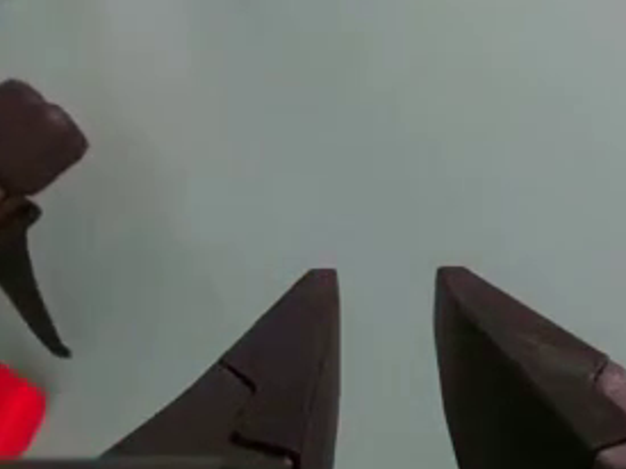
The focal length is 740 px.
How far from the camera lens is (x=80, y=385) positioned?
0.355 m

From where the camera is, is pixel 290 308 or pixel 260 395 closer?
pixel 260 395

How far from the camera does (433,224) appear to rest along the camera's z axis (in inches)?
12.93

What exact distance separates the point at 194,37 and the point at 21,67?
115 mm

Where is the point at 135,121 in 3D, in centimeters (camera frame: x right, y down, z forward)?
(-9.6, -6.2, 40.2)

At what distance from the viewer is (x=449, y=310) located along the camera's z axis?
3.81 inches

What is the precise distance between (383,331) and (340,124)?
0.346 ft

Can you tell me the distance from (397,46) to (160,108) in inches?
5.19

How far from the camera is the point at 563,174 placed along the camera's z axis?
0.318 m

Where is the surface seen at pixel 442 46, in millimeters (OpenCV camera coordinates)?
(64, -93, 358)

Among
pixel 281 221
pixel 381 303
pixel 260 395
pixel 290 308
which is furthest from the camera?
pixel 281 221

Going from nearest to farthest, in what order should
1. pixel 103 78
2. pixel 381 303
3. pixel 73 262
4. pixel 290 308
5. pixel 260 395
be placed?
pixel 260 395, pixel 290 308, pixel 381 303, pixel 73 262, pixel 103 78

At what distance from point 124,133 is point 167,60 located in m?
0.048

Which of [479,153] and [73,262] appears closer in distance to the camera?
[479,153]

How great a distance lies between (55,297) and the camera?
0.377 metres

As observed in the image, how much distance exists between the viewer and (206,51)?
0.404 metres

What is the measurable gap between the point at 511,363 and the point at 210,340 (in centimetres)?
27.7

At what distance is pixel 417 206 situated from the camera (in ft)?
1.096

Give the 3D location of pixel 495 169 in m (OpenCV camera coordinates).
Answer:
(0.082, -0.029, 0.329)

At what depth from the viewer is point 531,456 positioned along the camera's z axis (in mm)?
72

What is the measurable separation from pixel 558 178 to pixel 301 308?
254 mm

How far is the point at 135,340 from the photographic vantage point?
1.164ft

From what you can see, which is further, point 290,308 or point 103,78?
point 103,78
